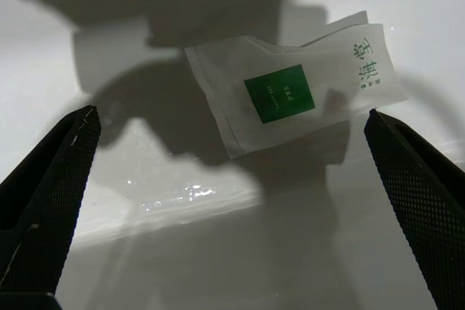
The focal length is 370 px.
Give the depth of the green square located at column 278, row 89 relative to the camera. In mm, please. 176 mm
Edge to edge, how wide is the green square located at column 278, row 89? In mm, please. 27 mm
